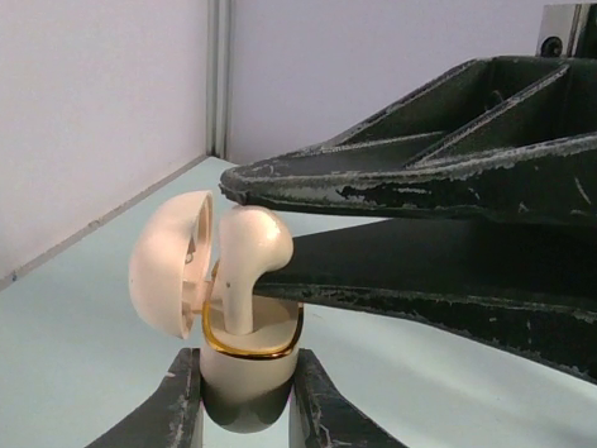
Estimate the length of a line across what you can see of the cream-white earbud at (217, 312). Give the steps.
Actual size ≈ 3.2 cm
Edges: (147, 322), (292, 302)
Size in the image = √((292 − 147)² + (322 − 302)²) = 146 px
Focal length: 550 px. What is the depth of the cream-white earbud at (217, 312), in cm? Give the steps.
Distance = focal length × actual size / size in the image = 550 × 3.2 / 146 = 12.1 cm
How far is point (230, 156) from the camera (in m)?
0.941
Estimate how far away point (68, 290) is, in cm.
62.3
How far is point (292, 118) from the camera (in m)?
0.841
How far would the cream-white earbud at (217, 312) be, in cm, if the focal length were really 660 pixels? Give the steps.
Distance = focal length × actual size / size in the image = 660 × 3.2 / 146 = 14.5 cm
